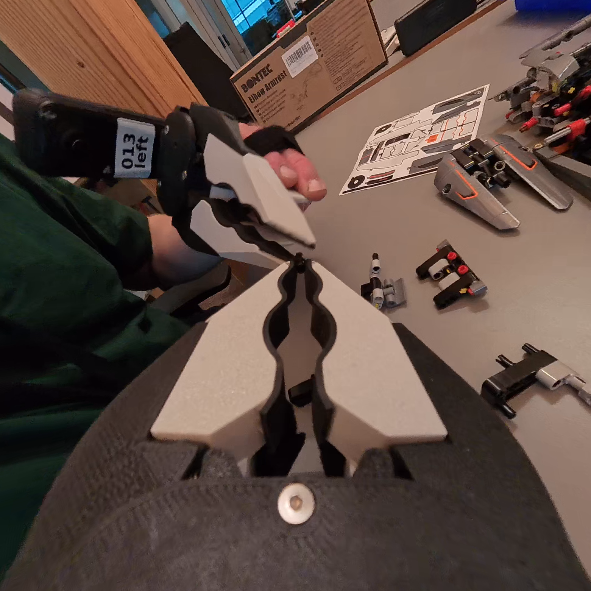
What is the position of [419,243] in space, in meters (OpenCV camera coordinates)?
(0.108, -0.045, 0.261)

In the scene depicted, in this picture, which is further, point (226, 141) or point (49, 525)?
point (226, 141)

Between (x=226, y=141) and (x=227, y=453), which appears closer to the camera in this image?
(x=227, y=453)

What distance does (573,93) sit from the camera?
21.7cm

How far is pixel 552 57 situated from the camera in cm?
22.9

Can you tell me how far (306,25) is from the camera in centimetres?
55.4

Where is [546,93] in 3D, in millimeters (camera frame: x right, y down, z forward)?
(211, -170, 251)

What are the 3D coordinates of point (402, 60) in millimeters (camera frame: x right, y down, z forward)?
(203, -442, 566)

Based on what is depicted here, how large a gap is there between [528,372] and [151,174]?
27.9cm

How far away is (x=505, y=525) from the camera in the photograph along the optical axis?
0.05 m

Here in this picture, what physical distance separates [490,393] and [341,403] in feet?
0.39

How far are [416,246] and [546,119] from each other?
144mm

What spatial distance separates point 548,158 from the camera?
0.23 meters

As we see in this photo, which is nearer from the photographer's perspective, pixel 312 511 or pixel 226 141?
pixel 312 511

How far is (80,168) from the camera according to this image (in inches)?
7.66

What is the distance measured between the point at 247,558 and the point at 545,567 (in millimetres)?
45

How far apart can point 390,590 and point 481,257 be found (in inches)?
8.91

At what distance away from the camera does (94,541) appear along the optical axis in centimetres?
4.6

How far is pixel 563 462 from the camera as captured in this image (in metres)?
0.13

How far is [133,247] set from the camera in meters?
0.42

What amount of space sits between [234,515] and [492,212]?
257 mm
